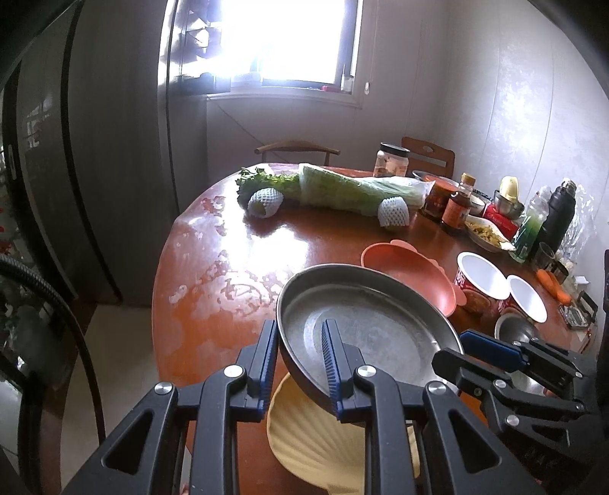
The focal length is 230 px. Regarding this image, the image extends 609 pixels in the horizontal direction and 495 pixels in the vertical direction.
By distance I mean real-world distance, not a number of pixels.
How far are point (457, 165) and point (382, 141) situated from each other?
52.9 centimetres

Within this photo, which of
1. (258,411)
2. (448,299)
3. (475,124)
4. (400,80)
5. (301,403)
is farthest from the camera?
(400,80)

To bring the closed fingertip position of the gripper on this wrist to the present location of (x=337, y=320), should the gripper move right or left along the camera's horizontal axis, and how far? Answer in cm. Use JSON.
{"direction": "right", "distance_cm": 2.5}

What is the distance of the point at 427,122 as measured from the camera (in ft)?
4.026

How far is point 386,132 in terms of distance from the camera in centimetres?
127.4

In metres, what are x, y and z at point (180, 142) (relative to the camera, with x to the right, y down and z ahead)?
(-0.503, -0.512, 0.774)

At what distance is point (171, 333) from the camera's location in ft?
0.726

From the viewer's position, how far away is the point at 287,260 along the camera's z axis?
0.339 metres

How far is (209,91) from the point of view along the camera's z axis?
683mm

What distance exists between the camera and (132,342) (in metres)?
0.902

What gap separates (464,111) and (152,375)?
88.29 inches

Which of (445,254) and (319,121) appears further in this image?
(319,121)

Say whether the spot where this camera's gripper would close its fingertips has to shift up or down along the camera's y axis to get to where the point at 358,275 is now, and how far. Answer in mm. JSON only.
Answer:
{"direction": "up", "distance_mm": 27}

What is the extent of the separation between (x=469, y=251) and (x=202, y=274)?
53.5 cm

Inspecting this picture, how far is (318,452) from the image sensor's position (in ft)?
0.473

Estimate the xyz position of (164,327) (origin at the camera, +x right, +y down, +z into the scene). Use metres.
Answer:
(-0.156, 0.069, 0.225)

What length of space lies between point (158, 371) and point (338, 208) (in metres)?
0.429

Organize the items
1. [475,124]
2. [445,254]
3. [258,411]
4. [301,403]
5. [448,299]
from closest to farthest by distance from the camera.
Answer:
1. [258,411]
2. [301,403]
3. [448,299]
4. [445,254]
5. [475,124]

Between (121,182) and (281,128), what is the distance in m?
0.933

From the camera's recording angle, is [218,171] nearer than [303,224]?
No

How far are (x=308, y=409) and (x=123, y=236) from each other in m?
1.023

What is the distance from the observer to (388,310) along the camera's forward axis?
177 mm

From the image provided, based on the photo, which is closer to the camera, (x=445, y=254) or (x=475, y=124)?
(x=445, y=254)

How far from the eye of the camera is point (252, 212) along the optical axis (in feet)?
1.358

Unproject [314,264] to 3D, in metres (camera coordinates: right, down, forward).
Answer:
(0.017, -0.003, 0.340)

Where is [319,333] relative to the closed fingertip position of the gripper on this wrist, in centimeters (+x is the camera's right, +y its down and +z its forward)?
(1.1, 0.8, 1.6)

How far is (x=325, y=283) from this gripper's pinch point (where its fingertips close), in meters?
0.056
